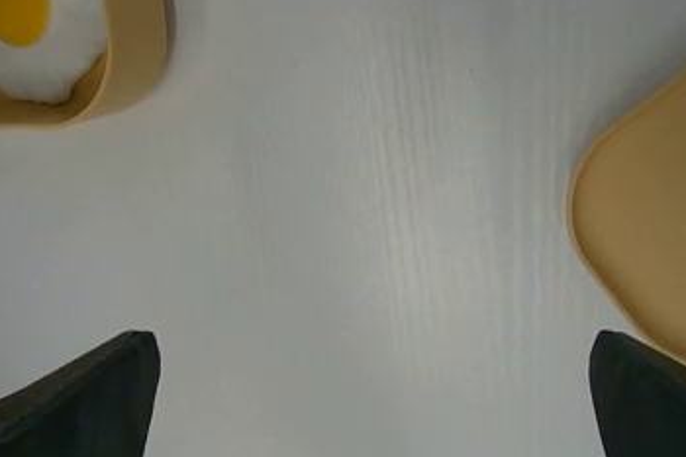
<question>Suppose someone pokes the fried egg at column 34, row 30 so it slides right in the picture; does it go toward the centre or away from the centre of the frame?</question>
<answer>toward the centre</answer>
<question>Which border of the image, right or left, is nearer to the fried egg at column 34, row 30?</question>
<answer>left</answer>
